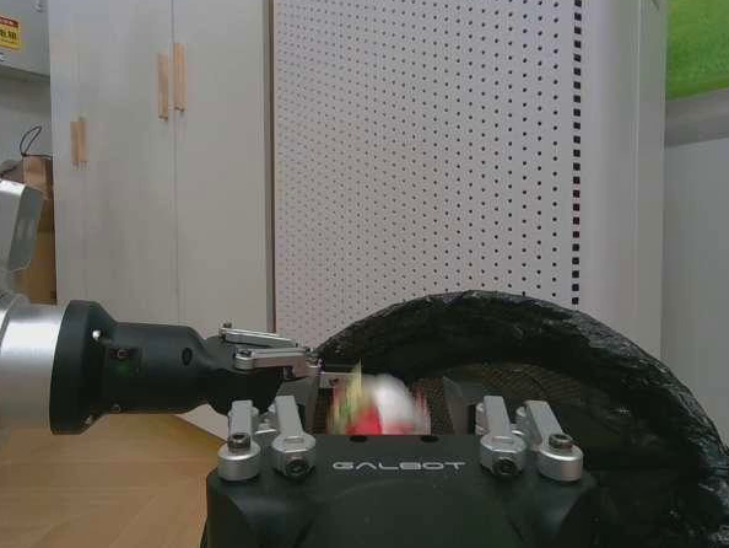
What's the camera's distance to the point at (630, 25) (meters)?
It's about 0.417m away.
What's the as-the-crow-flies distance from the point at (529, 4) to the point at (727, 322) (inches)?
I get 22.7in.
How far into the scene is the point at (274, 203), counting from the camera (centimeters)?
I'd estimate 73.2cm.
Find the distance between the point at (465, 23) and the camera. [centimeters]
Somewhere near 47.5cm.
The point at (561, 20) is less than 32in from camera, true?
yes
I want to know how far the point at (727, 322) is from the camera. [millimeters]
Its depth is about 660mm.
